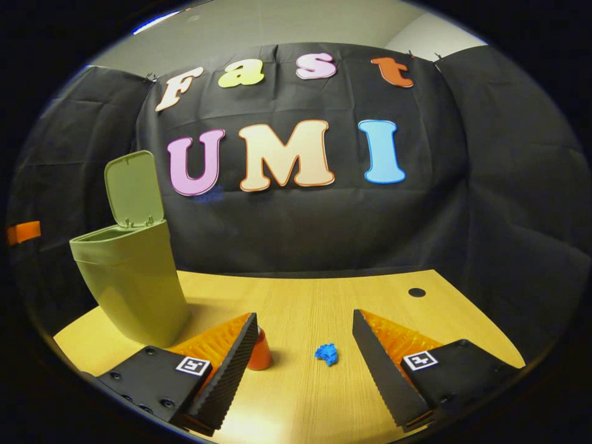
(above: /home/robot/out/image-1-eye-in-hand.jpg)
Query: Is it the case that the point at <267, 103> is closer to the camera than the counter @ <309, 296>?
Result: no
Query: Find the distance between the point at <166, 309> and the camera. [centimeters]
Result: 32.1 cm
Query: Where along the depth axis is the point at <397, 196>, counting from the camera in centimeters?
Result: 69.3 cm
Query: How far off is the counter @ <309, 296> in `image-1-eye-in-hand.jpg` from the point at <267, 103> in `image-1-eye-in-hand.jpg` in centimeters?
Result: 82.9 cm
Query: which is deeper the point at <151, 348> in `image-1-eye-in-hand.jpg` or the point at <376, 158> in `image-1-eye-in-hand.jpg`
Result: the point at <376, 158> in `image-1-eye-in-hand.jpg`
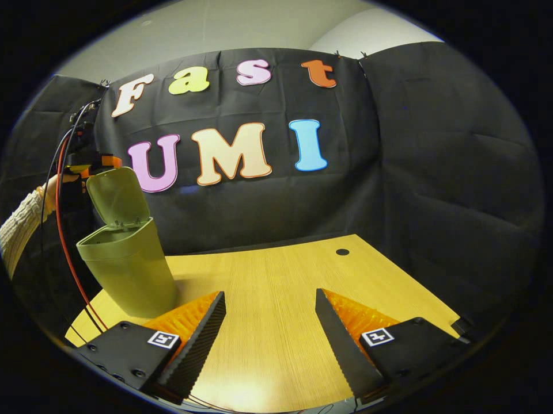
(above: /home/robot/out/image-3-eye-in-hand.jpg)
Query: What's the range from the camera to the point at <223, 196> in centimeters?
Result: 84.3 cm
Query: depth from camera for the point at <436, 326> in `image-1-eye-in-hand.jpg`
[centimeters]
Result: 31.1 cm
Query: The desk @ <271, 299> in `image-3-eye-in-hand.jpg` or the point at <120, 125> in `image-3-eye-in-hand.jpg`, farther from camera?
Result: the point at <120, 125> in `image-3-eye-in-hand.jpg`
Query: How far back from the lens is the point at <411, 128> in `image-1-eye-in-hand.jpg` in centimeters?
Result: 65.5 cm
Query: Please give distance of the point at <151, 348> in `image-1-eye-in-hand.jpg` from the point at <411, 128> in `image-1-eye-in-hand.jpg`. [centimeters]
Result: 95.8 cm
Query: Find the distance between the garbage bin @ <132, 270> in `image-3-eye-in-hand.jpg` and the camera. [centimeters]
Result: 30.2 cm
